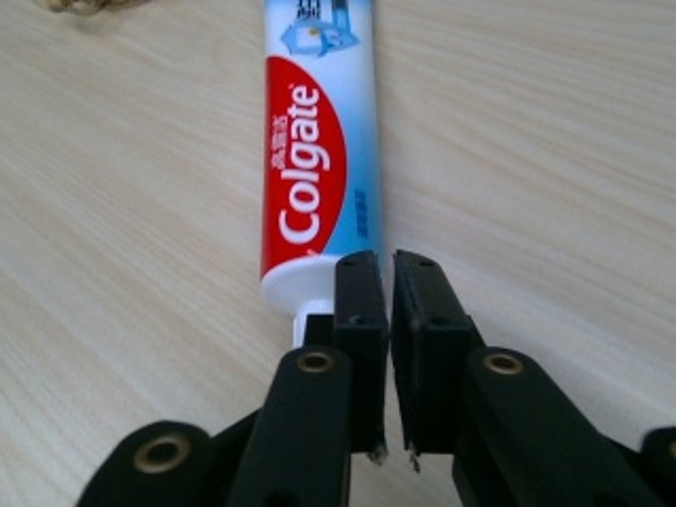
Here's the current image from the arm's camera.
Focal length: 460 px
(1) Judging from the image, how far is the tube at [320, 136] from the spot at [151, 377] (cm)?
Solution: 9.9 cm.
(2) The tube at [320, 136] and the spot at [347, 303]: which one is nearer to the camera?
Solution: The spot at [347, 303].
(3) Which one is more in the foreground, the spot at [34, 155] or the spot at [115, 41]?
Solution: The spot at [34, 155].
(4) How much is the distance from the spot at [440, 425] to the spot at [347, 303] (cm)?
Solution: 2.5 cm.
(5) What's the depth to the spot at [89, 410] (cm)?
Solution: 15.2 cm.
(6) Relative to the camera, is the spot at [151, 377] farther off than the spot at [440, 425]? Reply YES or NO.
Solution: YES.
